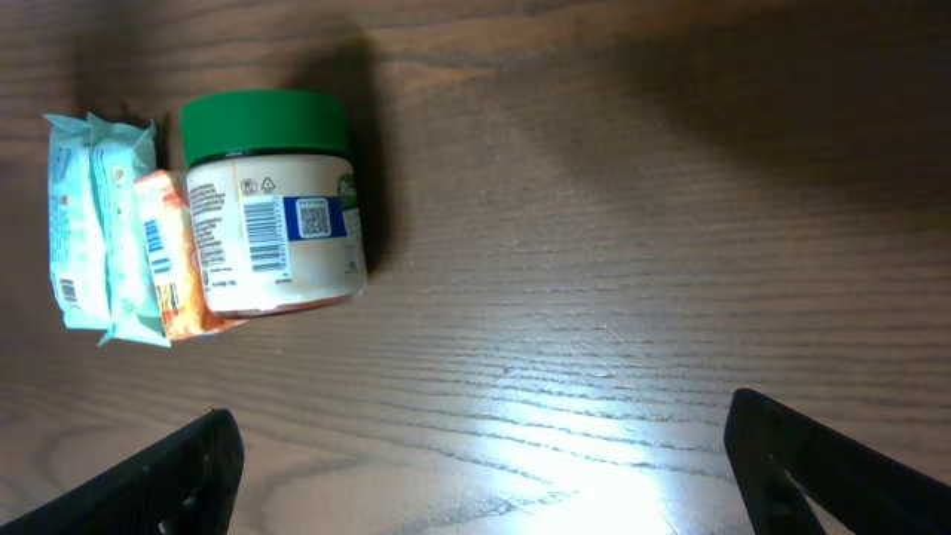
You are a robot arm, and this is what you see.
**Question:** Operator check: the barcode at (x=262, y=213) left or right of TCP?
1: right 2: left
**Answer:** 2

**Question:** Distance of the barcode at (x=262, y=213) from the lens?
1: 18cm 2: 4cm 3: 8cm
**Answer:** 1

